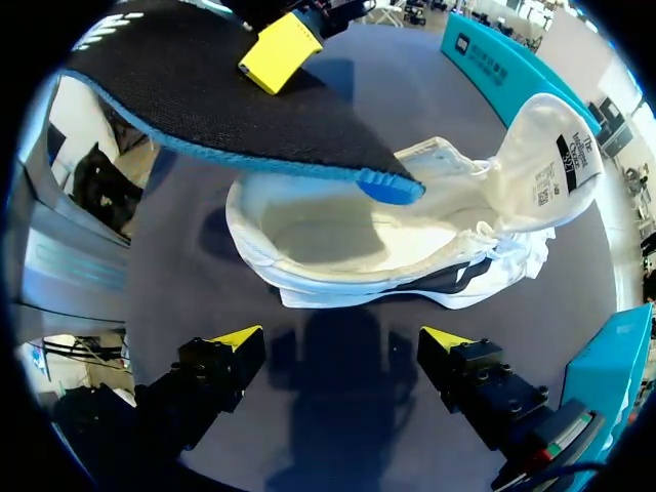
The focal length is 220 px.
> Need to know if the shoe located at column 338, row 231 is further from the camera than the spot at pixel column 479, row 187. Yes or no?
Yes.
